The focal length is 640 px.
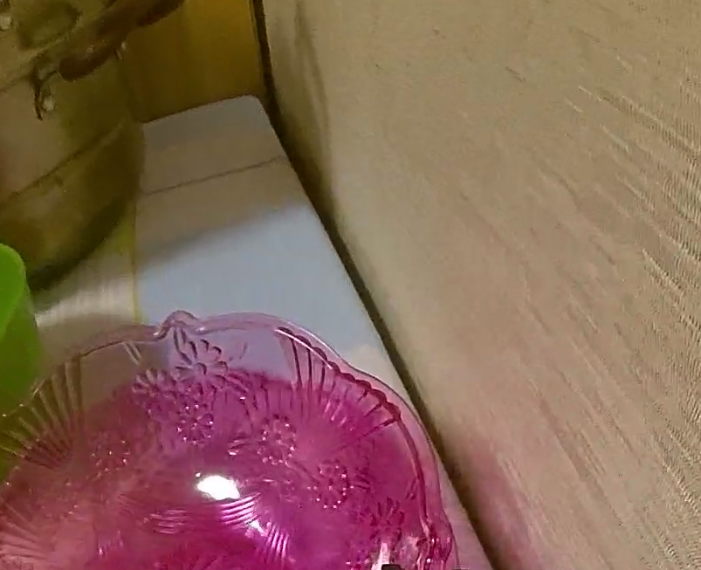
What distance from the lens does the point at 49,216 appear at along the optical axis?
37.6 centimetres

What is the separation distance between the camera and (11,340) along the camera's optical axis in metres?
0.254

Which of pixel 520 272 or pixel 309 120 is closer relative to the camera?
pixel 520 272

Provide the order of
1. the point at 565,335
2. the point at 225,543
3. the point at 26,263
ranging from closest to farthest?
1. the point at 565,335
2. the point at 225,543
3. the point at 26,263

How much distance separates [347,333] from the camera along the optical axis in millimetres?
328

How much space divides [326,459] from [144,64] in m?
0.490

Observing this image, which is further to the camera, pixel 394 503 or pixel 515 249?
pixel 394 503

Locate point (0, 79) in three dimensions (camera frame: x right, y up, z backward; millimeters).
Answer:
(-195, 124, -317)

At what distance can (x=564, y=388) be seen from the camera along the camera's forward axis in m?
0.151

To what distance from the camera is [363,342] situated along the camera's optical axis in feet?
1.056

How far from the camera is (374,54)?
251mm

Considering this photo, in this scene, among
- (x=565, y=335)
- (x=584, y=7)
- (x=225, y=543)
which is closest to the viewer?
(x=584, y=7)

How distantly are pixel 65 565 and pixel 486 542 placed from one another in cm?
16.7

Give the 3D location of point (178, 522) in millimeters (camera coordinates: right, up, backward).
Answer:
(-67, -86, -229)

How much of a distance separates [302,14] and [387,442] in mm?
291

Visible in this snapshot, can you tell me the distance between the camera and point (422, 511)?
178 millimetres

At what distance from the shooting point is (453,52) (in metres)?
0.172

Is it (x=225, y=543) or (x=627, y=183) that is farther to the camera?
(x=225, y=543)

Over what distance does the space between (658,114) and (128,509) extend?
0.727ft

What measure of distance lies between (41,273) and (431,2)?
0.317 meters

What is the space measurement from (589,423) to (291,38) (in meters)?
0.389

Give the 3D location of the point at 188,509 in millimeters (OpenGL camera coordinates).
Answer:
(-63, -82, -231)

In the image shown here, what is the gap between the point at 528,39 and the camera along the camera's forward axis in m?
0.128
